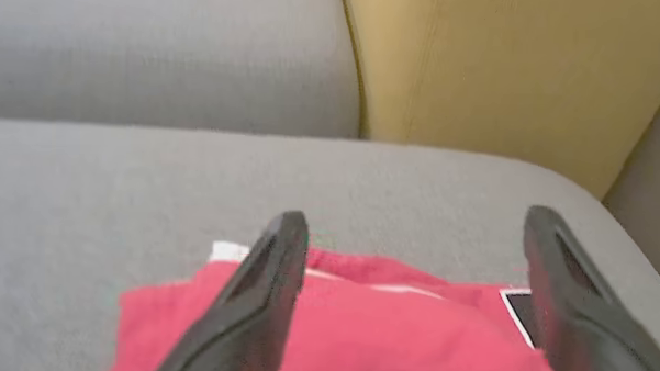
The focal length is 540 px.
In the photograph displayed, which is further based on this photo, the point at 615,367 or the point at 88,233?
the point at 88,233

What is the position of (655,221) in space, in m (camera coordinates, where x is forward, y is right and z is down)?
(0.583, 0.376, 0.042)

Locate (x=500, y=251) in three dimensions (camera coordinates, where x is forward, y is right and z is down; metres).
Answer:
(0.340, 0.110, 0.043)

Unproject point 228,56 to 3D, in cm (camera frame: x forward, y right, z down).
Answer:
(54.9, -9.7, -12.6)

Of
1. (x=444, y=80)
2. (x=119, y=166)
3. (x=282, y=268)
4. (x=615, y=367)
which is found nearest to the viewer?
(x=615, y=367)

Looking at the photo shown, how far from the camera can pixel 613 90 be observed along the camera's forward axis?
1.700 ft

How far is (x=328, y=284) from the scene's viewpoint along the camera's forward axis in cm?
22.6

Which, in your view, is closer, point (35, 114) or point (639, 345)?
point (639, 345)

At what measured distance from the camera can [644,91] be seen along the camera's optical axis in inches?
20.52

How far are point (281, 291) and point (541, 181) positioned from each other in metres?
0.38

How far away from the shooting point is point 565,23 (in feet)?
1.53

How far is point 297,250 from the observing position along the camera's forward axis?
0.10 m

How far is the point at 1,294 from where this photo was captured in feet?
0.87

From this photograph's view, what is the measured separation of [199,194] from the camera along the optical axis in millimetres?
339

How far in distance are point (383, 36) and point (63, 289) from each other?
1.328ft

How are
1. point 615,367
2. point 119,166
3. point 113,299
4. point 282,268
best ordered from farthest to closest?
point 119,166, point 113,299, point 282,268, point 615,367

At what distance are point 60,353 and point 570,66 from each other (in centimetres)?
46.6

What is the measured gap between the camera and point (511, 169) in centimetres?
43.5

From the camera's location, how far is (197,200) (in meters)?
0.33

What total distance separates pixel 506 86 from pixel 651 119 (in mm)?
187

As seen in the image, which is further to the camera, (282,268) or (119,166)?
(119,166)

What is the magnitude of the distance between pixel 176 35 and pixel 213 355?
0.51 m

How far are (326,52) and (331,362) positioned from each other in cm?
44.5
